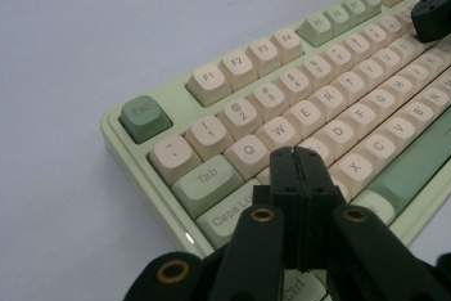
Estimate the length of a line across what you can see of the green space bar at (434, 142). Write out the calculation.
Actual size ≈ 1.7 cm
Opposite edges: (424, 133), (449, 157)
Apparent size = sqrt((449 - 424)^2 + (157 - 133)^2) = 35 px
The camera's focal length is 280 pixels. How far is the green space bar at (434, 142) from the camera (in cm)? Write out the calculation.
Distance = focal length * actual size / apparent size = 280 * 1.7 / 35 = 13.6 cm
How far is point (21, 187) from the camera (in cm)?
14.5
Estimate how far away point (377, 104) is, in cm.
15.3
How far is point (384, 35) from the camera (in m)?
0.185
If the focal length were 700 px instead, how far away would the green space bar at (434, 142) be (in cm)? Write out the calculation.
Distance = focal length * actual size / apparent size = 700 * 1.7 / 35 = 34.0 cm
